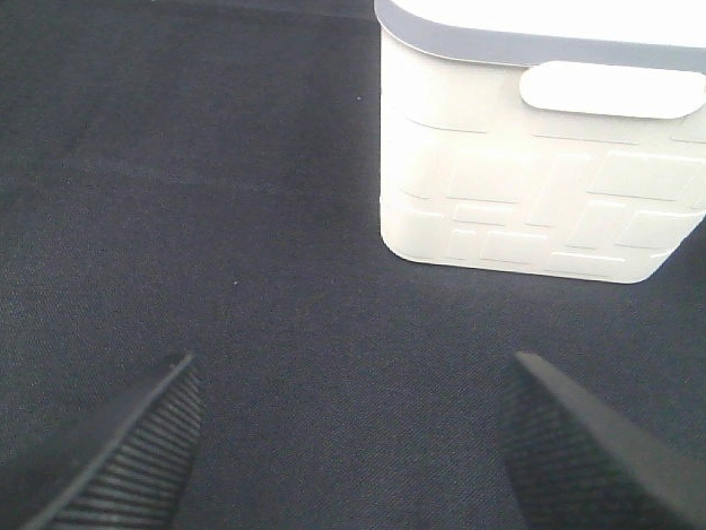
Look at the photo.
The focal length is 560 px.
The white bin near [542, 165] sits 13.0 in from the camera.
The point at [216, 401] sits 14.5 in from the camera.
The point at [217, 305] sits 16.1 in from the camera.
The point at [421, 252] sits 16.4 in from the camera.
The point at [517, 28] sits 10.3 in from the camera.
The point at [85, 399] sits 14.4 in from the camera.
